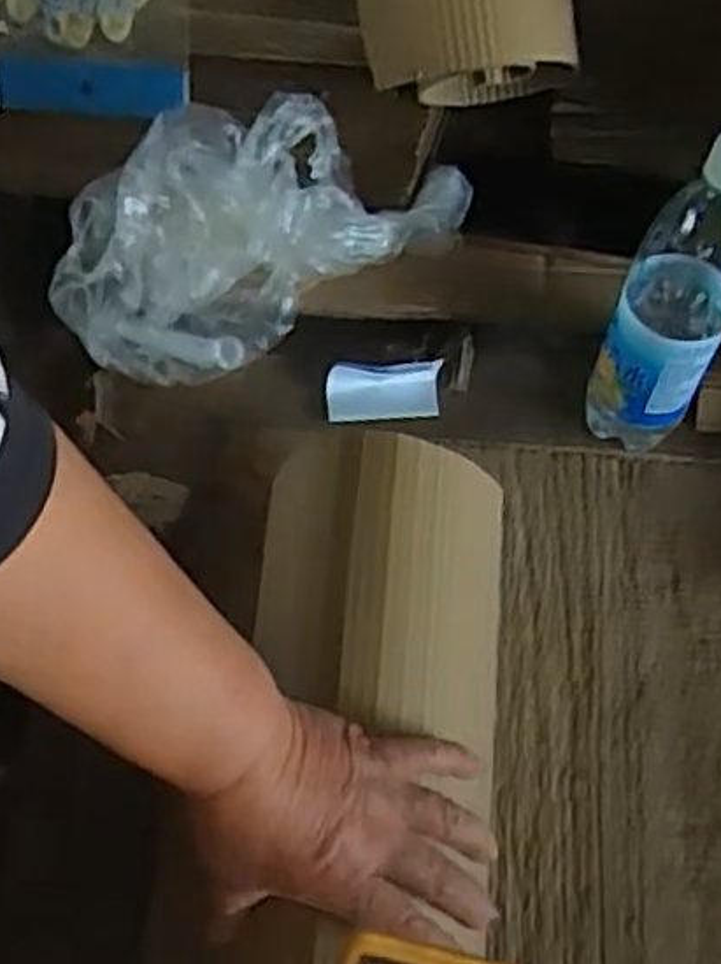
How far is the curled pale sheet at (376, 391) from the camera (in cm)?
72.5
